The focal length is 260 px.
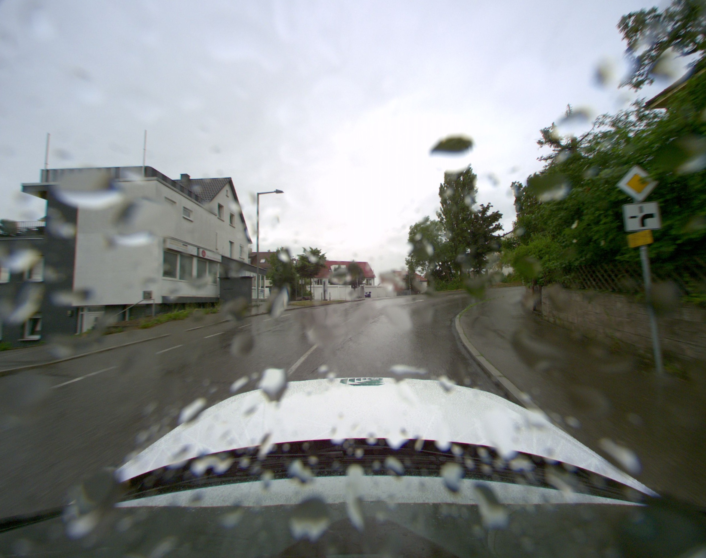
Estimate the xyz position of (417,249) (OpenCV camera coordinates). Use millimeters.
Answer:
(10046, -4643, 44614)

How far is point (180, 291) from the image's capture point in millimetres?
14827

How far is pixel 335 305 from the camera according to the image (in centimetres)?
1929

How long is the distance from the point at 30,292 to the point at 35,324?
1691 mm

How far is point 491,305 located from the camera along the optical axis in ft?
43.8

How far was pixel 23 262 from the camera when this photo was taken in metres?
13.6

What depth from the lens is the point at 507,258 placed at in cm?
1371

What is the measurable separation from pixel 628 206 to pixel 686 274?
1213mm

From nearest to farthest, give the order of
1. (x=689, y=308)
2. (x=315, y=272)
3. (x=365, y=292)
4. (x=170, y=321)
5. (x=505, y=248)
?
(x=689, y=308)
(x=170, y=321)
(x=505, y=248)
(x=315, y=272)
(x=365, y=292)

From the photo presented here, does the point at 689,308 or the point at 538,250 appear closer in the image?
the point at 689,308

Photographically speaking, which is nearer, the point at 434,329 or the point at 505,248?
the point at 434,329

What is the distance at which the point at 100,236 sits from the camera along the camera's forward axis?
13.3m

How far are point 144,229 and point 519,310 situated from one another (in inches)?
705

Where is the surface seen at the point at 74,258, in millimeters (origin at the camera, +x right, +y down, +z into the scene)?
(-14440, -939, 13463)

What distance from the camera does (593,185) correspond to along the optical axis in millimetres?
4939

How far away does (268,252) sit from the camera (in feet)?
176

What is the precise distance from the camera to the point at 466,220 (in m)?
40.5

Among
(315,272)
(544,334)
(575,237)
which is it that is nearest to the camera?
(575,237)

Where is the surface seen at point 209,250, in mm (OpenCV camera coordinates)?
(-10164, -1832, 18142)

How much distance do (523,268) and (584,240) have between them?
6027 millimetres

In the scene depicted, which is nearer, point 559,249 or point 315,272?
point 559,249

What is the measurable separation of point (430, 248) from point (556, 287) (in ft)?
118

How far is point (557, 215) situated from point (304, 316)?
33.6 feet
